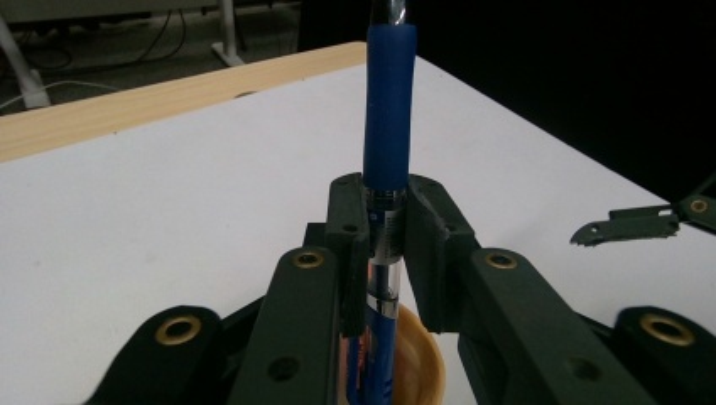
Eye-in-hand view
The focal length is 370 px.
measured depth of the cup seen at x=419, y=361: 154mm
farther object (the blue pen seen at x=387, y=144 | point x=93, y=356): point x=93, y=356
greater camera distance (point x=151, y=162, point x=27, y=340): point x=151, y=162
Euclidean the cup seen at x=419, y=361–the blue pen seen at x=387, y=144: 102mm
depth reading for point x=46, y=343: 194mm
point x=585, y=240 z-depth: 167mm
